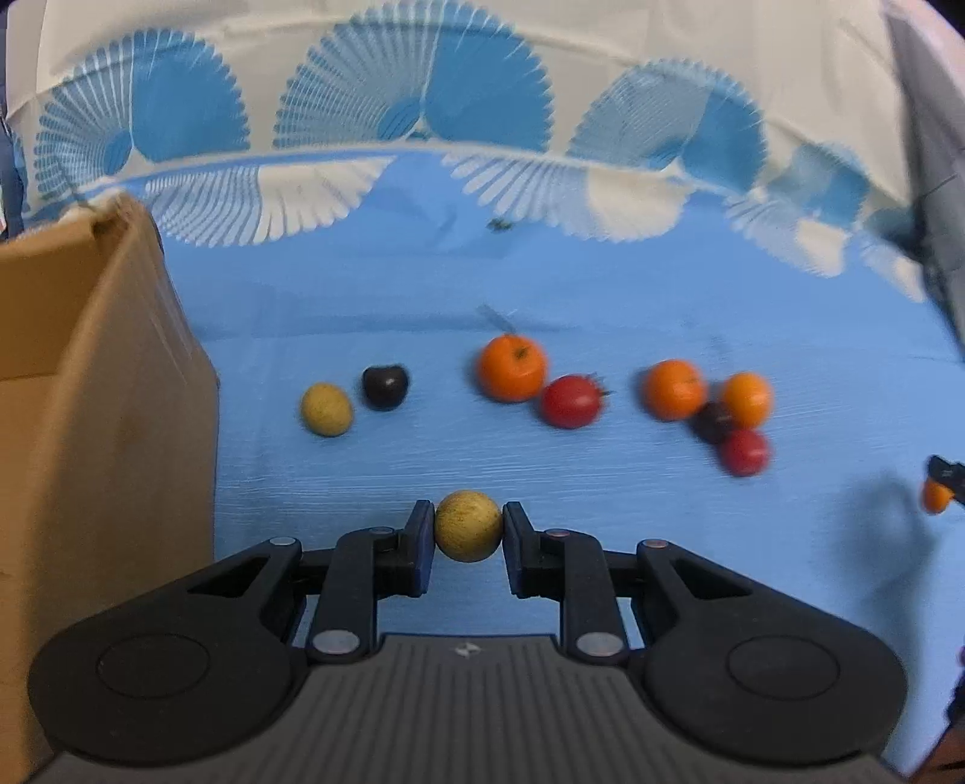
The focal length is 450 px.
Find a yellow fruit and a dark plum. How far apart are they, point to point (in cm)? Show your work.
Yellow fruit: at (326, 409), depth ≈ 22.3 cm
Dark plum: at (385, 386), depth ≈ 23.4 cm
Offset across the image ≈ 3.2 cm
Depth offset = 23.4 − 22.3 = 1.1 cm
Distance = √(offset across the image² + depth offset²) = √(3.2² + 1.1²) = 3.4 cm
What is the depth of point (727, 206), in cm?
41.9
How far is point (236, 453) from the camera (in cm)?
22.1
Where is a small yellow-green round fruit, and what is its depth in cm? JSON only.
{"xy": [467, 524], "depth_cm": 12.8}
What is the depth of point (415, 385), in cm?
25.3
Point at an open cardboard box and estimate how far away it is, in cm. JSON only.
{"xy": [108, 391], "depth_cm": 11.3}
